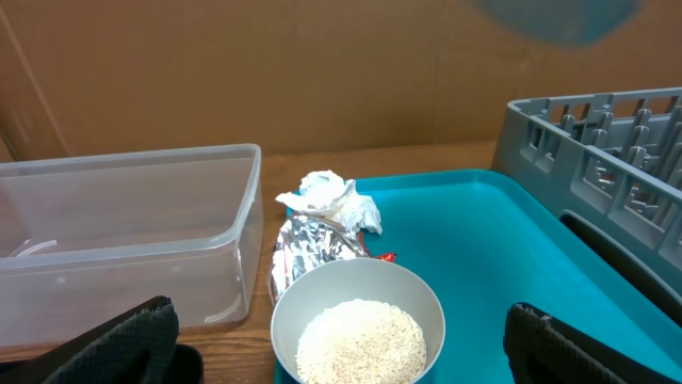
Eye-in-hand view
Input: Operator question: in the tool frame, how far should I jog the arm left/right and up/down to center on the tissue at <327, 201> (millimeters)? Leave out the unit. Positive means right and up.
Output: [-17, -107]
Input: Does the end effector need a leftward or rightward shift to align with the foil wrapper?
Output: left
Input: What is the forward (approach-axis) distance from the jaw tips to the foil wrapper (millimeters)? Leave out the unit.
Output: 201
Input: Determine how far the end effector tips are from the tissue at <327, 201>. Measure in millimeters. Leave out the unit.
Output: 294
